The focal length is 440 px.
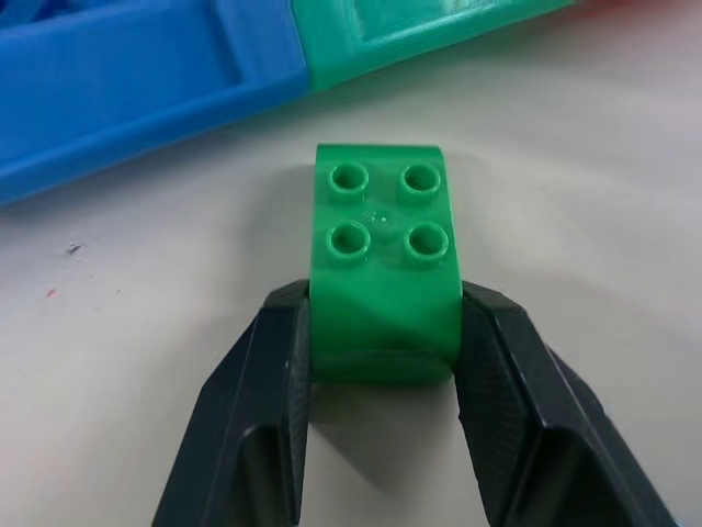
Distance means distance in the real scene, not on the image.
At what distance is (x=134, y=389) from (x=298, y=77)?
0.281ft

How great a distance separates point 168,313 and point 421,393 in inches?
2.66

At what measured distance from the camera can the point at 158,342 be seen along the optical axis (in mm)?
109

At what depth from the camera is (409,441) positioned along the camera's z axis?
0.304 feet

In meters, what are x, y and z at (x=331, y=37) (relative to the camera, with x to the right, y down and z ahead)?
(-0.005, -0.055, 0.104)

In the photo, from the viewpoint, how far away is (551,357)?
69 mm

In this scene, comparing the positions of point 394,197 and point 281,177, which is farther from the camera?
point 281,177

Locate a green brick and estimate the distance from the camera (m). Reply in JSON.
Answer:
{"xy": [385, 258], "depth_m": 0.090}

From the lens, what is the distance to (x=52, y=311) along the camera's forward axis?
0.115 meters

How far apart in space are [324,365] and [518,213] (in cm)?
6.6

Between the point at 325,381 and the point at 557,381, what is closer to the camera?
the point at 557,381

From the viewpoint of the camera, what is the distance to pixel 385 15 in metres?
0.106

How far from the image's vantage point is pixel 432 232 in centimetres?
9.1

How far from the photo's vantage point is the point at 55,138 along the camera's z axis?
3.83 inches

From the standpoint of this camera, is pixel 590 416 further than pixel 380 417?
No

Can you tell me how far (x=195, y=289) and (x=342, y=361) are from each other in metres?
0.047

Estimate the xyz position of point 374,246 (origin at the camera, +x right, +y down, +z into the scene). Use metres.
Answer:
(0.005, -0.004, 0.091)

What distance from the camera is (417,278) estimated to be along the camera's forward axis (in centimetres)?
8.8
